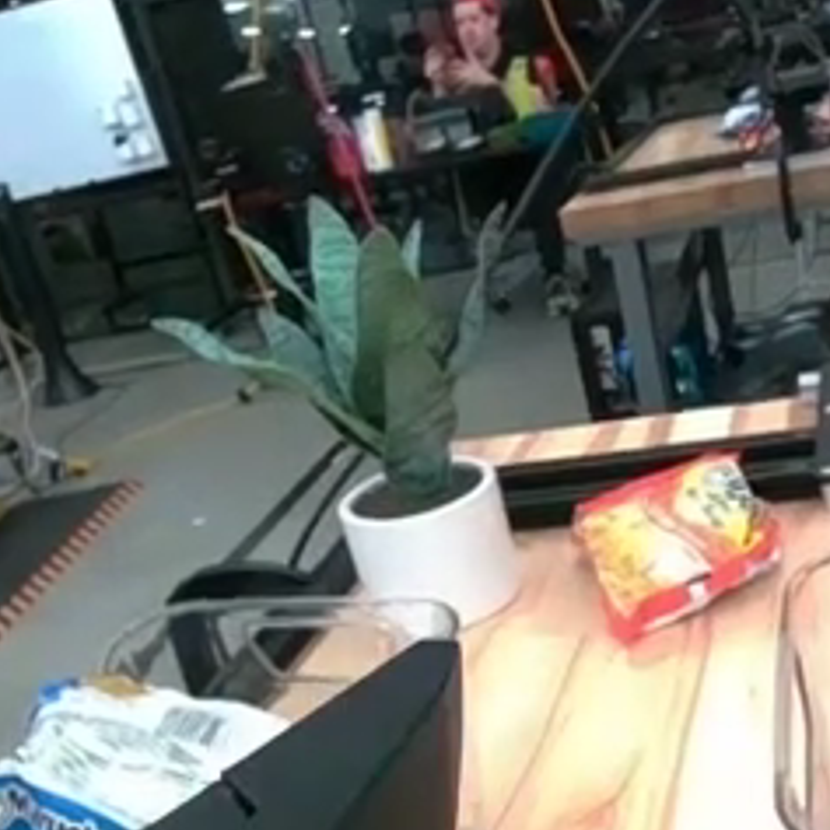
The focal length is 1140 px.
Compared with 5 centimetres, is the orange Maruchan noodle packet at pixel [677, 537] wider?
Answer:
Yes
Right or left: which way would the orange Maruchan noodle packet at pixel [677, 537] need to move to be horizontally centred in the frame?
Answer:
Left
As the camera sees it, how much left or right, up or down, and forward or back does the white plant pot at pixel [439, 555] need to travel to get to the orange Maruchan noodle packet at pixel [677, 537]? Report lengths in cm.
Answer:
Right: 13.9 centimetres, then up: 1.1 centimetres, then back: 0.8 centimetres
